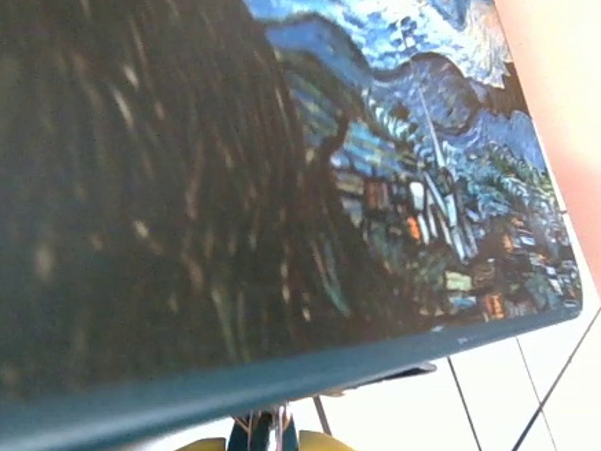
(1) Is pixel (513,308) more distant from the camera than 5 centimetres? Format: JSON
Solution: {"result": true}
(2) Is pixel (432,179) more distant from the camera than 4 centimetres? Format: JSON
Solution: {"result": true}
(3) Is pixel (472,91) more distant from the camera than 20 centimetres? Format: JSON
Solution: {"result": false}
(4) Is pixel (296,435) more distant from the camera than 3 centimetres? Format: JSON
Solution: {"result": true}
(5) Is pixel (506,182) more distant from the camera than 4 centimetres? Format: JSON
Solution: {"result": true}
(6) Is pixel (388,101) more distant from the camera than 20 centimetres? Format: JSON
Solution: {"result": false}
